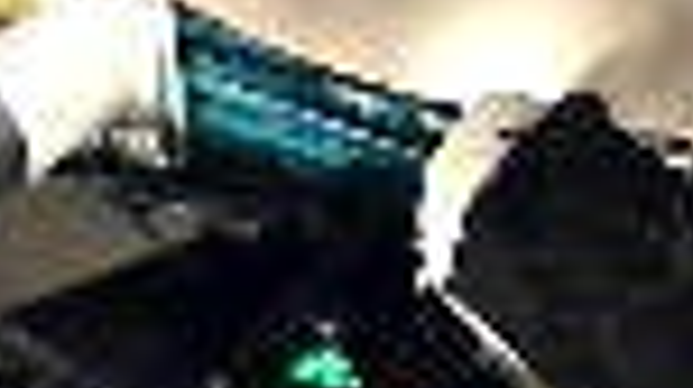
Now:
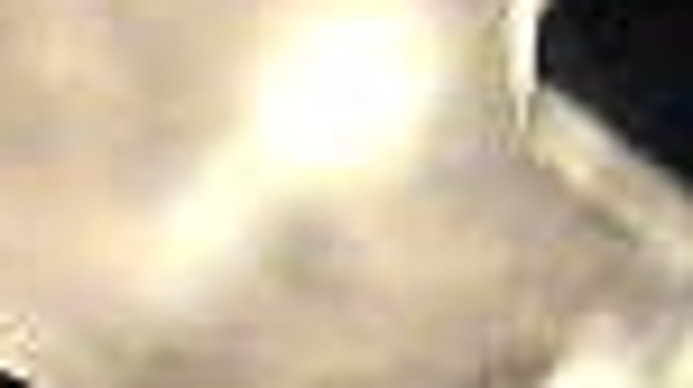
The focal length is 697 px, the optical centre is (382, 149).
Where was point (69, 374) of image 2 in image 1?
[432, 64]
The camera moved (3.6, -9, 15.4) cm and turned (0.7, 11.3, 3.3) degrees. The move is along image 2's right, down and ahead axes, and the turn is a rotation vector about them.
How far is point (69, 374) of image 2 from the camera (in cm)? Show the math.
Match in image 1: (432, 64)
Lens distortion: too large to triangulate
Estimated depth: about 15.9 cm
